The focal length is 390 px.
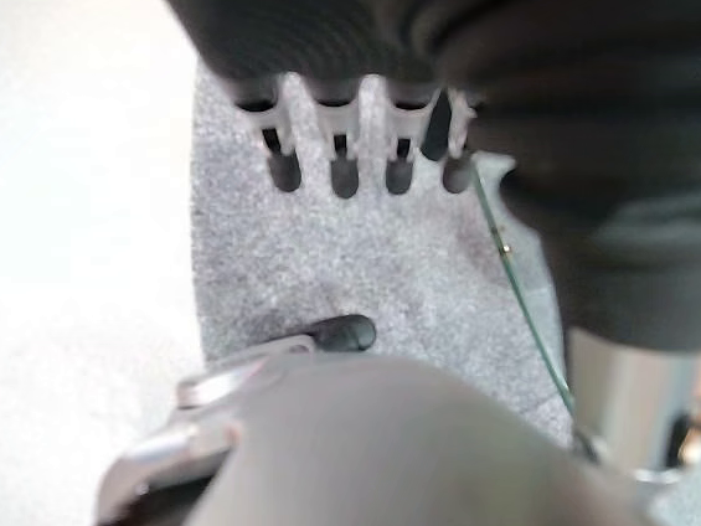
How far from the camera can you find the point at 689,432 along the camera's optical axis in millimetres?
67

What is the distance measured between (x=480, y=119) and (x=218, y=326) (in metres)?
0.633

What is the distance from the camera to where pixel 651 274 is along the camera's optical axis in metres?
0.052

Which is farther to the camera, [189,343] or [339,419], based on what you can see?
[189,343]

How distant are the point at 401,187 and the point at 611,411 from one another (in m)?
0.152

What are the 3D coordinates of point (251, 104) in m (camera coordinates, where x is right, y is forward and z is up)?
(-0.025, 0.104, 0.041)

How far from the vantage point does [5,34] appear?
676 mm

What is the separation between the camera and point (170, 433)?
0.246 metres

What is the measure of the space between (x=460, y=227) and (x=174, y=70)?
1.823 feet

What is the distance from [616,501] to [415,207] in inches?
23.55

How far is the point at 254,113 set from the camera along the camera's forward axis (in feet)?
0.358

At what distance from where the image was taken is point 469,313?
658 millimetres

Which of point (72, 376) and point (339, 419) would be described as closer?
point (339, 419)

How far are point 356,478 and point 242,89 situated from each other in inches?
4.09

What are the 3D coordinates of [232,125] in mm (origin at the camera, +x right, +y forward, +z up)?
(-196, 680, 231)

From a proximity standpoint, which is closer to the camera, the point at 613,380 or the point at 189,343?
the point at 613,380

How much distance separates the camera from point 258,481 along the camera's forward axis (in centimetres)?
10.6

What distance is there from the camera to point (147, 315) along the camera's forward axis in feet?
2.085

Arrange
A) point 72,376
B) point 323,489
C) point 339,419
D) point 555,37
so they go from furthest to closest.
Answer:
point 72,376
point 339,419
point 323,489
point 555,37

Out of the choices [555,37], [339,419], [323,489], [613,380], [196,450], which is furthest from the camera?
[196,450]

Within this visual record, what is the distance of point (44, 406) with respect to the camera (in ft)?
1.996

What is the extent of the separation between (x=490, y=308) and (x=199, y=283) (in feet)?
1.621

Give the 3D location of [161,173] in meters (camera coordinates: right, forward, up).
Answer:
(-0.306, 0.665, 0.146)
